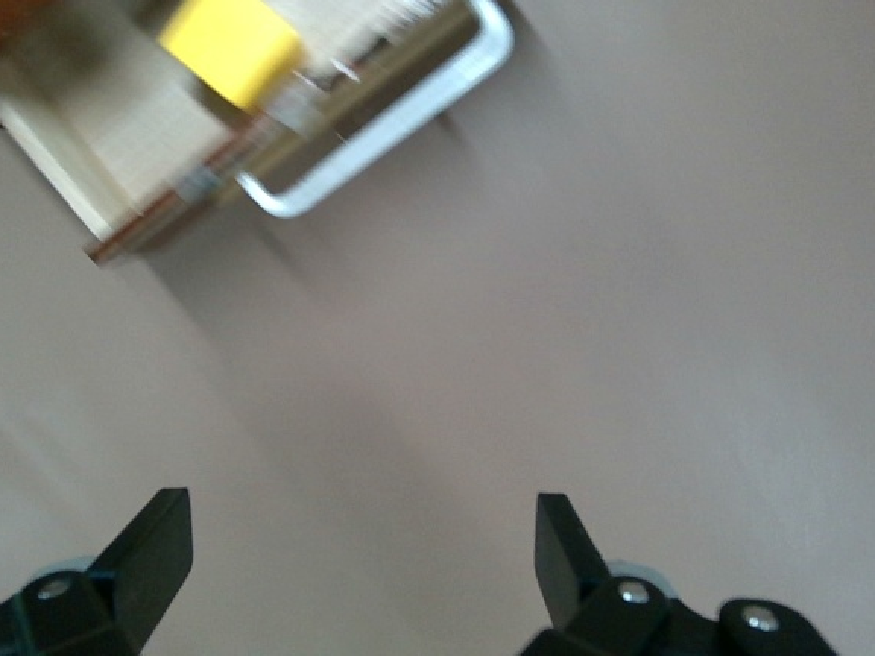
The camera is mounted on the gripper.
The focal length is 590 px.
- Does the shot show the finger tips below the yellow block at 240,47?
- Yes.
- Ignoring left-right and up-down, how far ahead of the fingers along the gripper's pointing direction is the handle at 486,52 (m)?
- 0.154 metres.
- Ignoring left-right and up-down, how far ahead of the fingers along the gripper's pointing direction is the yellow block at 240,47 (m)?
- 0.150 metres.
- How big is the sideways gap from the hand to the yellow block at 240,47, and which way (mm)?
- 71 millimetres to the left.
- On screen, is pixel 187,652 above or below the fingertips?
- Below.
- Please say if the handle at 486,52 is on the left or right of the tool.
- Right.
